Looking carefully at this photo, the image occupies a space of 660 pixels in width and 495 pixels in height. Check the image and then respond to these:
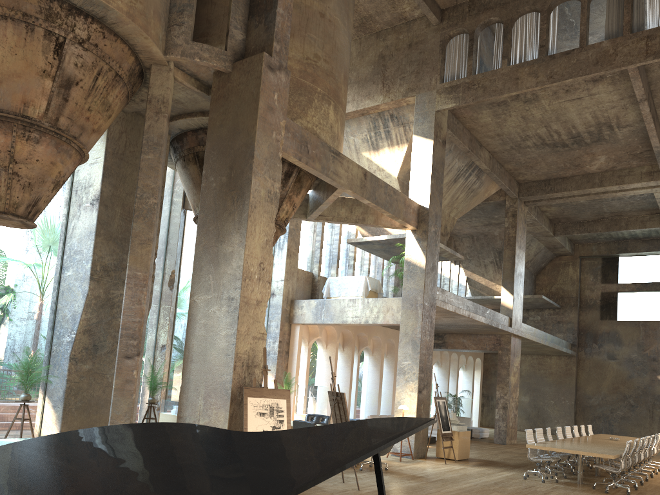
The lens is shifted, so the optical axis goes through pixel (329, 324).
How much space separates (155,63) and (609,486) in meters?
11.6

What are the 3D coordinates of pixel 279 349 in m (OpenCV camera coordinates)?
(-1.48, 0.73, 16.59)

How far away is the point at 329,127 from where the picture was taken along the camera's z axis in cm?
1137

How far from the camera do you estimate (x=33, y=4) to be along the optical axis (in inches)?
285

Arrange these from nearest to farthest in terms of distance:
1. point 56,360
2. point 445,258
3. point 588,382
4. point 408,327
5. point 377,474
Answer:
point 377,474, point 56,360, point 408,327, point 445,258, point 588,382

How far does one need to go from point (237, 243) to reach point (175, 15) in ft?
12.0

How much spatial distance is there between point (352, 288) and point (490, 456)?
612 centimetres

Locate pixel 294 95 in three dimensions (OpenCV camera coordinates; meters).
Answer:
(-0.68, -4.32, 10.71)

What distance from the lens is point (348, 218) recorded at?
46.7 ft

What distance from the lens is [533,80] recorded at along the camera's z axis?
1308 centimetres

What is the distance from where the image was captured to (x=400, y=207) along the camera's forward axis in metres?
13.6

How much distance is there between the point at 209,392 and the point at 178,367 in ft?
156

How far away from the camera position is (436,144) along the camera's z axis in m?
14.5

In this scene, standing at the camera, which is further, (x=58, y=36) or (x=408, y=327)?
(x=408, y=327)

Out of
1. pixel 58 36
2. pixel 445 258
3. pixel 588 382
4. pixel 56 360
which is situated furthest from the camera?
pixel 588 382

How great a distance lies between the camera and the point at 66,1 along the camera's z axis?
738 centimetres

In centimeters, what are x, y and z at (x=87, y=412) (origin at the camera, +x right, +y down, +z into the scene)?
(-440, 160, 1030)

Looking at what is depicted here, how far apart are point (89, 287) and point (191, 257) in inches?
1839

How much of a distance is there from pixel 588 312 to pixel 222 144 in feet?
77.6

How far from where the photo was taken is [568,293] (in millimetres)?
27811

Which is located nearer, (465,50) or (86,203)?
(86,203)

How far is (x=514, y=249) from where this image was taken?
20296 millimetres

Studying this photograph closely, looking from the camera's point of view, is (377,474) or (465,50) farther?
(465,50)
